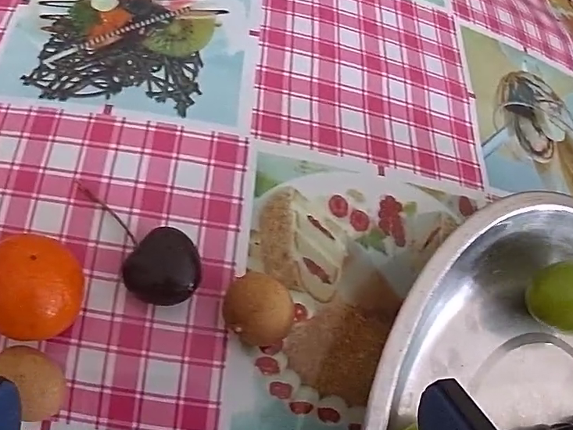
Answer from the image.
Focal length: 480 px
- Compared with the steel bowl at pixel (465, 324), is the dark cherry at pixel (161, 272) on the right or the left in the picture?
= left
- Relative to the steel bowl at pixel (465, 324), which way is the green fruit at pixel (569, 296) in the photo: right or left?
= right
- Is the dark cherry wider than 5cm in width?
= No.
